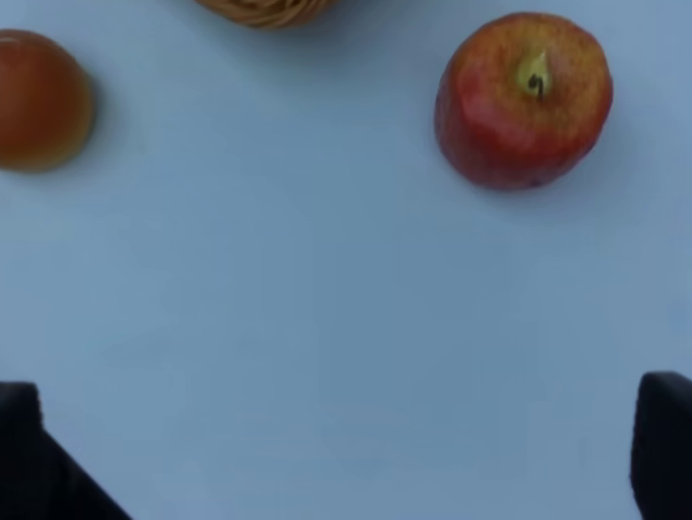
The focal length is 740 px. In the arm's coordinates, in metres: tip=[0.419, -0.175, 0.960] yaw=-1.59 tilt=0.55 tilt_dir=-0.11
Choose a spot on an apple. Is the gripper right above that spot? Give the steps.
Apple: at (525, 98)
Spot straight below the gripper: (293, 372)
Error right in the picture ≈ 0.094 m
Error up in the picture ≈ 0.113 m
Picture right, in the arm's axes = (cos(yaw), sin(yaw)) = (cos(-1.59), sin(-1.59)) = (-0.019, -1.000)
Picture up, in the arm's axes = (-sin(yaw), cos(yaw)) = (1.000, -0.019)
Move = error right × picture right + error up × picture up = 0.094 × (-0.019, -1.000) + 0.113 × (1.000, -0.019) = (0.111, -0.096) m
New position = tip + move = (0.419, -0.175) + (0.111, -0.096) = (0.530, -0.271) m
Distance to move = √(0.111² + (-0.096)²) = 0.147 m
Lined up (within 0.02 m)? 0.147 ≥ 0.02, so no
